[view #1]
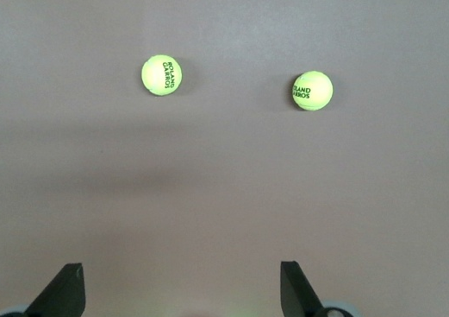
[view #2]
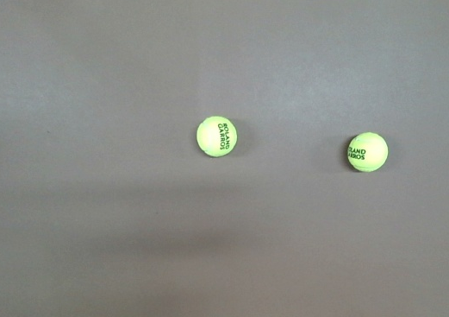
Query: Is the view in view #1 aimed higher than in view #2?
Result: No.
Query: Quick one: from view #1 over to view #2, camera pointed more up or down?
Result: Up.
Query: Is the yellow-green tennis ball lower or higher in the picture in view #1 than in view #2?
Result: Higher.
